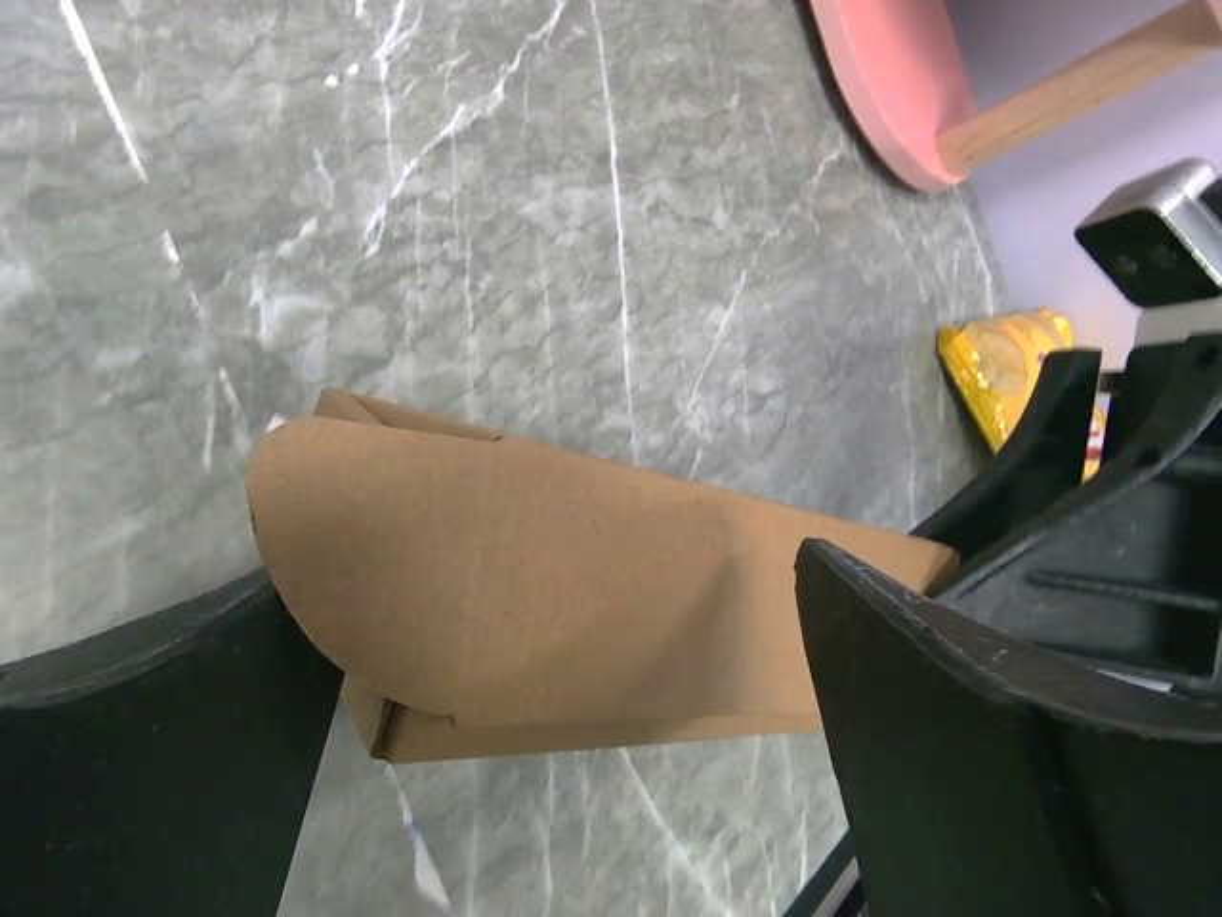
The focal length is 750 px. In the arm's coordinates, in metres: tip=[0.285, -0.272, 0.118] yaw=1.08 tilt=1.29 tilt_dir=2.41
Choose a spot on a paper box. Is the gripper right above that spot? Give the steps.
Paper box: pixel (516, 597)
Going straight down, the gripper lands at: (578, 552)
Offset right in the image ~ -0.017 m
Offset up in the image ~ -0.011 m
Image right, in the arm's axes = (cos(yaw), sin(yaw)) = (cos(1.08), sin(1.08)) = (0.471, 0.882)
Image up, in the arm's axes = (-sin(yaw), cos(yaw)) = (-0.882, 0.471)
Move = offset right * image right + offset up * image up = -0.017 * (0.471, 0.882) + (-0.011) * (-0.882, 0.471) = (0.002, -0.020) m
Goal = tip + move = (0.285, -0.272) + (0.002, -0.020) = (0.287, -0.292) m
Distance to move = sqrt(0.002**2 + (-0.020)**2) = 0.02010 m
Lined up (within 0.02 m)? 0.02010 >= 0.02, so no
